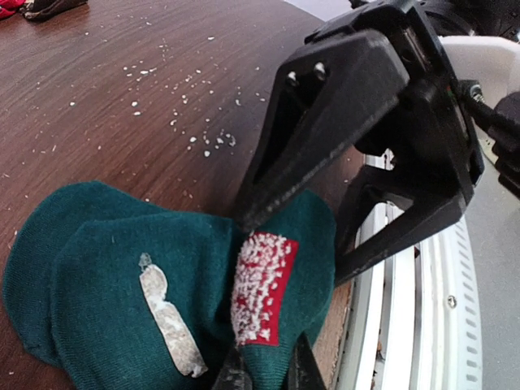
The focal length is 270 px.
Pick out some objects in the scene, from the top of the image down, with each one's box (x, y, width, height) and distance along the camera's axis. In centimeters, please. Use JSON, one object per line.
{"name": "dark brown object", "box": [0, 0, 361, 390], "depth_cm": 16.1}
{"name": "red object", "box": [232, 232, 67, 114], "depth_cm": 9.0}

